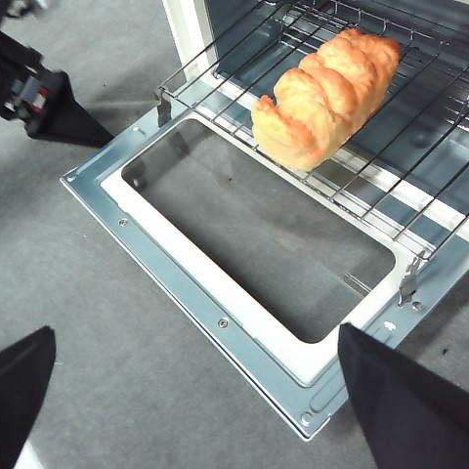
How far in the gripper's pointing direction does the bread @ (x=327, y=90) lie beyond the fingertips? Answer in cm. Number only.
17.9
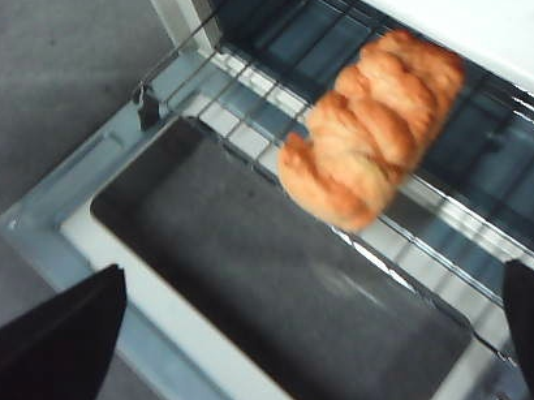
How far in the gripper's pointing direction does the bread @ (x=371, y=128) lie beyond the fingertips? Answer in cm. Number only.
14.4
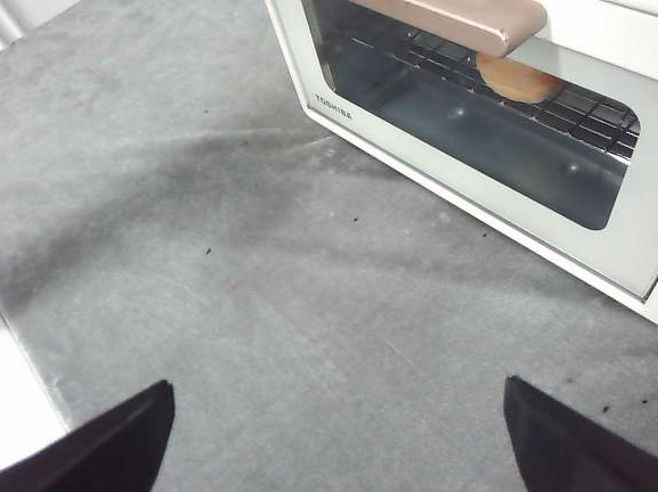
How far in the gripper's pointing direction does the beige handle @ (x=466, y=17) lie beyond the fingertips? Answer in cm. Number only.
11.8
